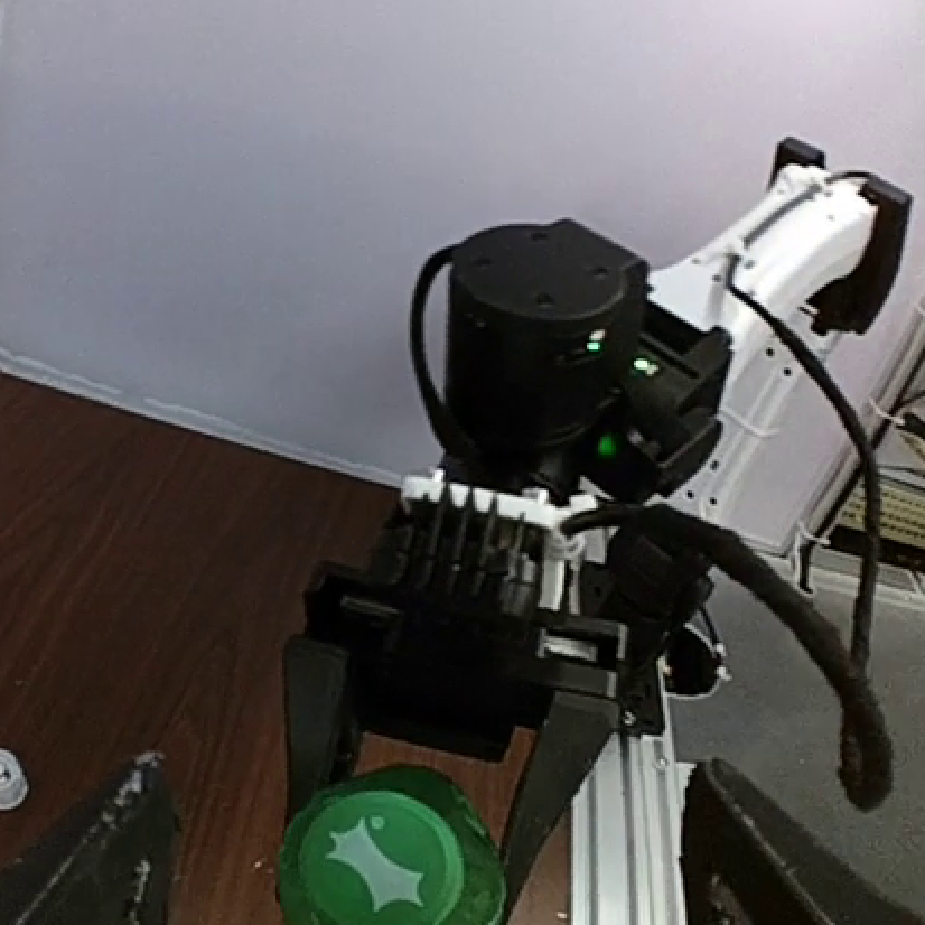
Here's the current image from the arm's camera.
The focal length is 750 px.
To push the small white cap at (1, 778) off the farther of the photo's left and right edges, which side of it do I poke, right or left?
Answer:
Left.
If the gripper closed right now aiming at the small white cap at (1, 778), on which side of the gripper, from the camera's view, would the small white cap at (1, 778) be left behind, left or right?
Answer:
Left.
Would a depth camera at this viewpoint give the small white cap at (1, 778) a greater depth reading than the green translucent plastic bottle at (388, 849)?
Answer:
Yes.
